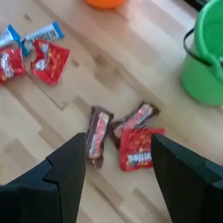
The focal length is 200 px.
Check the distance from my fingertips to the dark brown bar at 97,135. Give it in millimeters. Just the number. Answer: 227
Need to align with the red packet at 135,150: what's my horizontal and vertical correction (millimeters)? Just the number. Count right and down as positive. Answer: [41, 128]
How far is the red packet at 135,150 beyond where the jaws currently end, along the gripper axis (millimeters)? Just the number. Answer: 199
